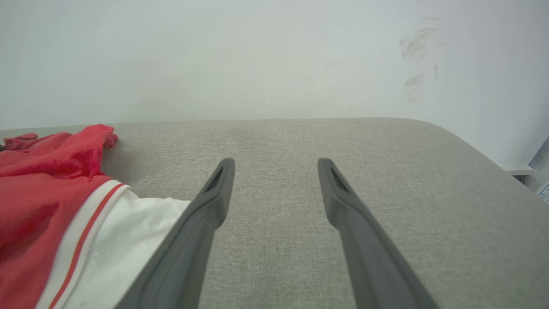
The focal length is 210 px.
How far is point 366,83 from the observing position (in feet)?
1.80

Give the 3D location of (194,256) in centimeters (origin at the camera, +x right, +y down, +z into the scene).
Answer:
(-2.5, 3.3, 6.5)

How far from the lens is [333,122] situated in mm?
396

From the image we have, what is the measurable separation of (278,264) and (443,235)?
155mm

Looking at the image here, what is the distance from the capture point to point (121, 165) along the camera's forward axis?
0.891ft

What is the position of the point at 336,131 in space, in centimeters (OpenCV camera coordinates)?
(10.7, -3.6, 35.6)

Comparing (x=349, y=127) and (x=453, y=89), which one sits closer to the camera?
(x=349, y=127)

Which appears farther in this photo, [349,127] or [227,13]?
[227,13]

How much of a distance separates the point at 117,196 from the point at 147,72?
502 millimetres

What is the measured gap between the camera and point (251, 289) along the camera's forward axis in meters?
0.15

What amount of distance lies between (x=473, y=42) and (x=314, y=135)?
0.51 meters

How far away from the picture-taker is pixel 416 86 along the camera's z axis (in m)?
0.55

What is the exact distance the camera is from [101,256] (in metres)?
0.15

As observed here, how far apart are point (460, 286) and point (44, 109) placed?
39.55 inches

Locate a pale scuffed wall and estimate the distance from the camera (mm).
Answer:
(257, 56), 521 mm

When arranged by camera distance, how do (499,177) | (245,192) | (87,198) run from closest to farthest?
(87,198)
(245,192)
(499,177)

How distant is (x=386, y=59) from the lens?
1.691 feet

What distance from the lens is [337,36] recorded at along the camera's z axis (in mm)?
492
